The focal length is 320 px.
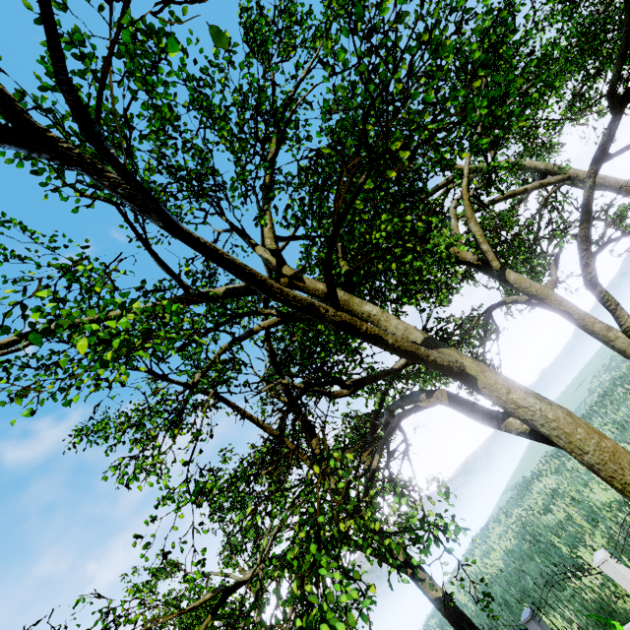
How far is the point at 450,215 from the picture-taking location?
12.0 m

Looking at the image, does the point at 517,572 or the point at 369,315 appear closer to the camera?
the point at 369,315

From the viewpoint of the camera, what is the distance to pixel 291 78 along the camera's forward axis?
398 inches

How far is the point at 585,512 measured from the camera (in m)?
18.2

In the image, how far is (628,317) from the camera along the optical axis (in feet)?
23.8

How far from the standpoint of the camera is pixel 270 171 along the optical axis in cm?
653

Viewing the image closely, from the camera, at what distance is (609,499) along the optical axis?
1720cm

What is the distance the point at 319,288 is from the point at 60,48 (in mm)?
5575

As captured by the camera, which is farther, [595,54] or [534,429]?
[595,54]

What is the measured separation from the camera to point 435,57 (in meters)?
4.77

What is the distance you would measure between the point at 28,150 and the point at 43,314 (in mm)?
6801

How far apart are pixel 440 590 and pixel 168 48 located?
1374 centimetres

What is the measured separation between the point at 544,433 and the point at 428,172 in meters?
6.65

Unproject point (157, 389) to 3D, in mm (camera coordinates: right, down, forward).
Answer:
(-6106, 2890, 12250)

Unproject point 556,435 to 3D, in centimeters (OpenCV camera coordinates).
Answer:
(340, 170, 444)

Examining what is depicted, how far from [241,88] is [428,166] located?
488cm

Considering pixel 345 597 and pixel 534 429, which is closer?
pixel 345 597

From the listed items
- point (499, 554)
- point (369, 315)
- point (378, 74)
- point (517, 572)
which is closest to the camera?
point (378, 74)

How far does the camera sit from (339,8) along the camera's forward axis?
342 inches

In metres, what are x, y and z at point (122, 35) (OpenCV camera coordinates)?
(-3.17, -4.60, 5.19)

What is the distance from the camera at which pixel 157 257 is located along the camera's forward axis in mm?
7676

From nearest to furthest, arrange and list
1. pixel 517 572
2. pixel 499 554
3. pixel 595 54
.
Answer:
1. pixel 517 572
2. pixel 595 54
3. pixel 499 554

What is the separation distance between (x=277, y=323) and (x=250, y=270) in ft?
14.0
